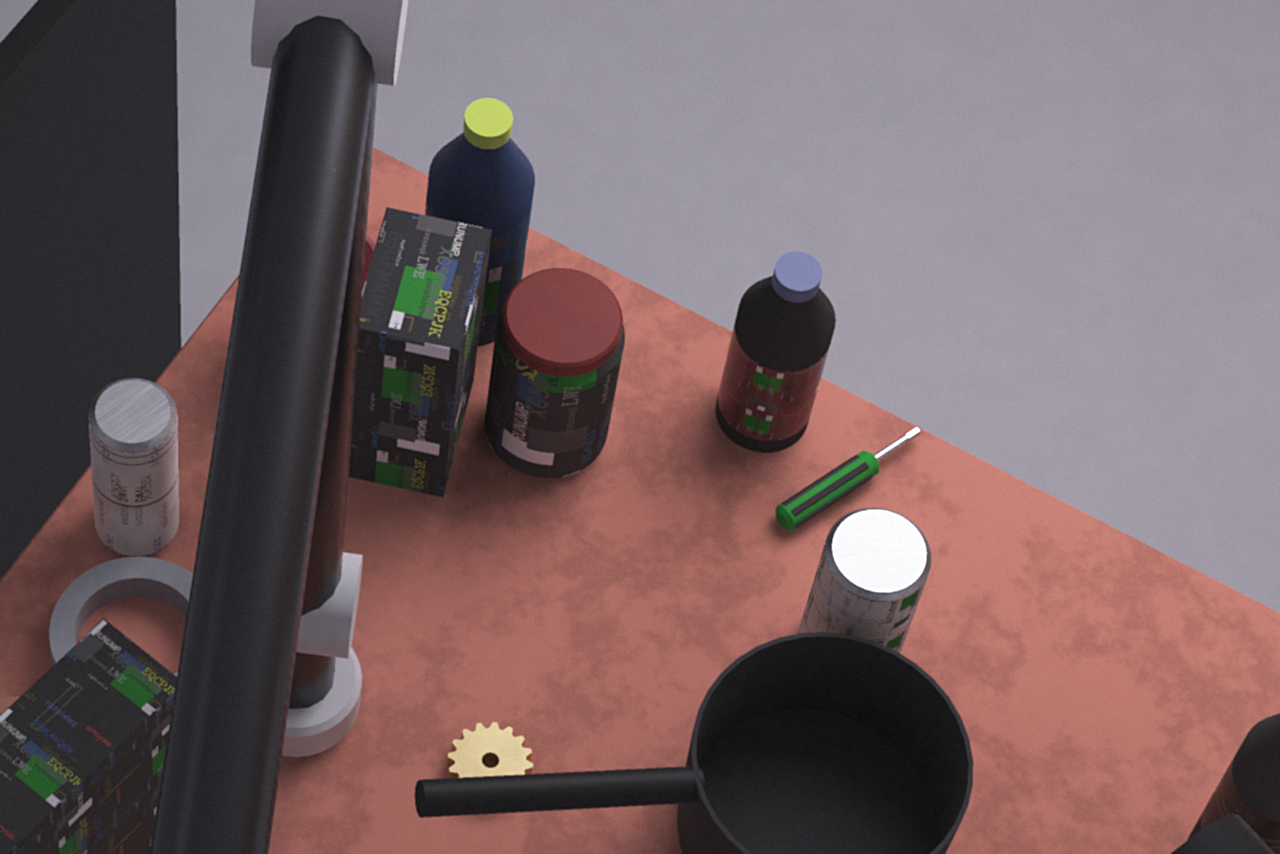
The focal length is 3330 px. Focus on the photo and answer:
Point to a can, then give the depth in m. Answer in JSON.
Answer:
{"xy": [869, 578], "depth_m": 2.021}

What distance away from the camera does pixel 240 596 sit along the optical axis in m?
1.38

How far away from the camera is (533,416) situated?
211.2cm

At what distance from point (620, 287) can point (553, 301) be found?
0.18 meters

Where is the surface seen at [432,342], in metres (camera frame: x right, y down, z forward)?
(-0.126, -0.051, 2.017)

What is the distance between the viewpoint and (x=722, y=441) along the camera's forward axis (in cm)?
220.8

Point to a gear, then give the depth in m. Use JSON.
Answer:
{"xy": [490, 750], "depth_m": 2.054}

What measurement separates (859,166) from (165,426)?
4.260 ft

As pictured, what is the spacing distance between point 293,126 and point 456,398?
597mm

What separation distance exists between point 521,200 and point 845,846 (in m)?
0.45

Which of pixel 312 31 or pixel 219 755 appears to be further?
pixel 312 31

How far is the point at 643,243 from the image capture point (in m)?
3.11

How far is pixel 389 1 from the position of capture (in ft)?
5.00

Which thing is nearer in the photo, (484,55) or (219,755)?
(219,755)

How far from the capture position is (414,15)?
322.5 cm

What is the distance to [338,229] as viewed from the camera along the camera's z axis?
1479mm

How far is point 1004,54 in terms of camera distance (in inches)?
129.07

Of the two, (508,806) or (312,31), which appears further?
(508,806)

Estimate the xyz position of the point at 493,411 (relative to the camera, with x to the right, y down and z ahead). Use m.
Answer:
(-0.094, -0.010, 2.147)
